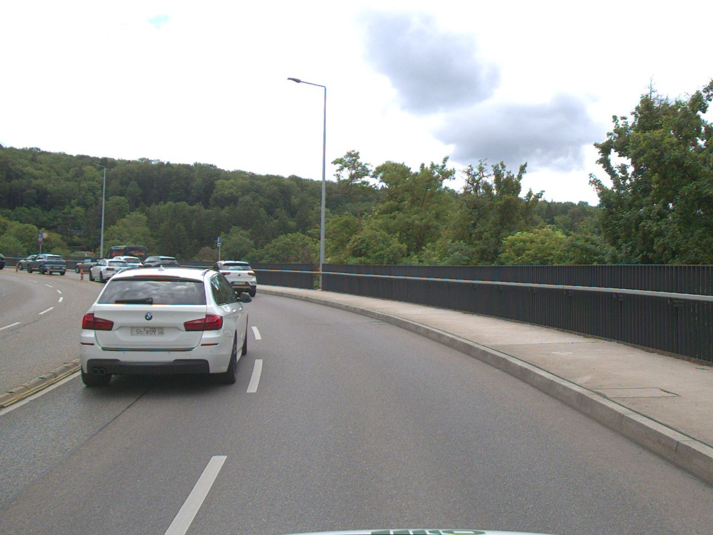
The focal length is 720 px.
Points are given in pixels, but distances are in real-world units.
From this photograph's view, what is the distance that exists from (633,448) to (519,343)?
6.40 meters

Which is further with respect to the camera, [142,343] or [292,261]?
[292,261]

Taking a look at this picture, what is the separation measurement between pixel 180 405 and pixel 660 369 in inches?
234

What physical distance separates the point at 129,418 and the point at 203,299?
4.85ft

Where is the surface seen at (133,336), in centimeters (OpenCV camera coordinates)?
(-239, 71, 788)

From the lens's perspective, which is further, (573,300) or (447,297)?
(447,297)

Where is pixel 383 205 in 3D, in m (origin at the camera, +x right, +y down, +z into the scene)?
(1.74, -3.85, 46.79)

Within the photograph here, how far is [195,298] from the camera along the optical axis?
26.6ft

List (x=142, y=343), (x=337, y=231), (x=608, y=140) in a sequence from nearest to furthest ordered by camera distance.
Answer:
(x=142, y=343) → (x=608, y=140) → (x=337, y=231)

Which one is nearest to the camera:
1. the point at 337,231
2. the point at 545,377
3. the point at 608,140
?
the point at 545,377

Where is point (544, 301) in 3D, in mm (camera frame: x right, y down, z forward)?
(4191, 719, 15874)

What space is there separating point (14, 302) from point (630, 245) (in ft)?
72.7

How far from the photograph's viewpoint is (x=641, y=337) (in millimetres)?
11756

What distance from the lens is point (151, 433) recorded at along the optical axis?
678 cm

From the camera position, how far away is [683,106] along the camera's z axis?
45.8ft

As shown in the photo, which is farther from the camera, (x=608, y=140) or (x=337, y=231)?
(x=337, y=231)

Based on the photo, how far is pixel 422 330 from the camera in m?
16.0

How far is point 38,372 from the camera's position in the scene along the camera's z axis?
10.8m

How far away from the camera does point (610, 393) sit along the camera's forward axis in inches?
295

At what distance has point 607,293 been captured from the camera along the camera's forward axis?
1306 cm

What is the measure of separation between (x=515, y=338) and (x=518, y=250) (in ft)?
35.3

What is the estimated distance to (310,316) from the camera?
21457 mm

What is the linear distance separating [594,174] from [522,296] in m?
3.73
